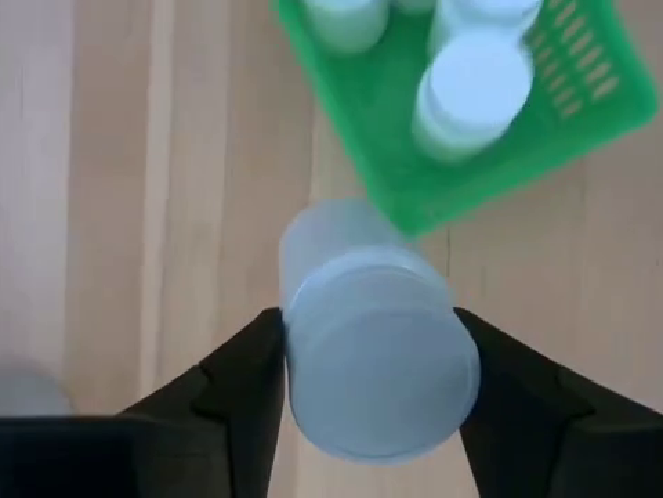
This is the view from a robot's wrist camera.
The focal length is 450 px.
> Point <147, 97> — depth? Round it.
0.25 meters.
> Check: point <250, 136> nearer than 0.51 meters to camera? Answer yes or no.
Yes.
